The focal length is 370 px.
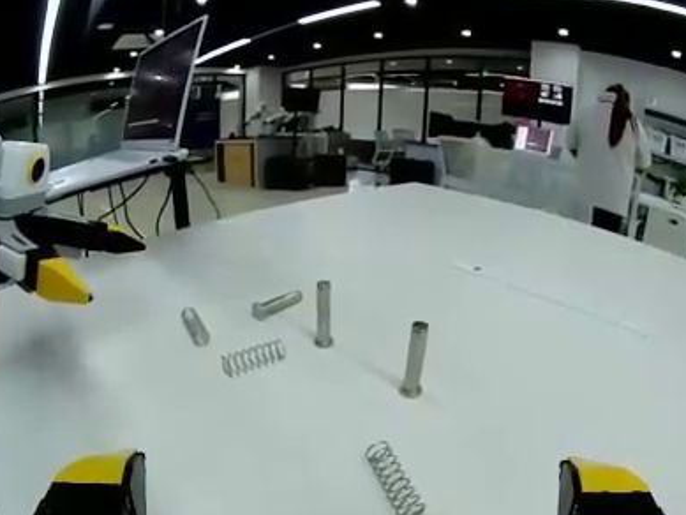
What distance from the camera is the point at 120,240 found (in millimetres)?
332

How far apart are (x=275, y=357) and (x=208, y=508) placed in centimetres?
15.1

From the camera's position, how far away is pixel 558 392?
10.01 inches

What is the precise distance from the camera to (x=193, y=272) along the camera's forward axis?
0.471 metres

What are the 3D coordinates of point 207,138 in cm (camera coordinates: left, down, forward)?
(229.1, -207.5, 588.0)

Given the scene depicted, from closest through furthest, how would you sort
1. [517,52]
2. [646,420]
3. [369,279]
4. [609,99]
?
1. [646,420]
2. [369,279]
3. [609,99]
4. [517,52]

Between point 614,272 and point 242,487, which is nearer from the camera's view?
point 242,487

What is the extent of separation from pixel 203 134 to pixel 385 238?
242.29 inches

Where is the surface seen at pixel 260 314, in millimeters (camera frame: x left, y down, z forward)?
(82, 56, 360)

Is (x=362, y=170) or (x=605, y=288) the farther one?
(x=362, y=170)

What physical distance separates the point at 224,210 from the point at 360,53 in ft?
13.216

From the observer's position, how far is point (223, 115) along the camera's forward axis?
19.856 ft

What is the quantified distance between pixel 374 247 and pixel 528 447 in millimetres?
400

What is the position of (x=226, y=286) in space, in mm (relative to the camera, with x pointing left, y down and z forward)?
(138, 33, 430)

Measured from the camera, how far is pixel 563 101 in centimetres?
256.4

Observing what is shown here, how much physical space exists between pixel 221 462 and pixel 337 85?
6901 millimetres

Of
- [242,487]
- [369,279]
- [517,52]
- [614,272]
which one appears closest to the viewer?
[242,487]

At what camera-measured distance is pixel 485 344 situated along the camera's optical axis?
32.2 centimetres

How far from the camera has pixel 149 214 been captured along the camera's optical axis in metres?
3.457

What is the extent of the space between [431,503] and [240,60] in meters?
7.131

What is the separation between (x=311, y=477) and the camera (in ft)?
0.613

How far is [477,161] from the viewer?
2.319 m

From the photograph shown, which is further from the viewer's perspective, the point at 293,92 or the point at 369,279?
the point at 293,92
